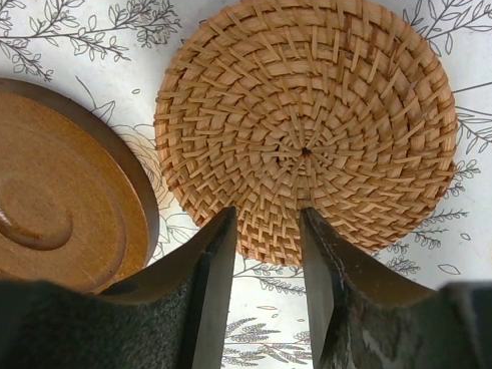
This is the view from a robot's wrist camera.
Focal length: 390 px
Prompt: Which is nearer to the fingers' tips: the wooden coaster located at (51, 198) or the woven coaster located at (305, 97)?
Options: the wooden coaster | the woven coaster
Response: the woven coaster

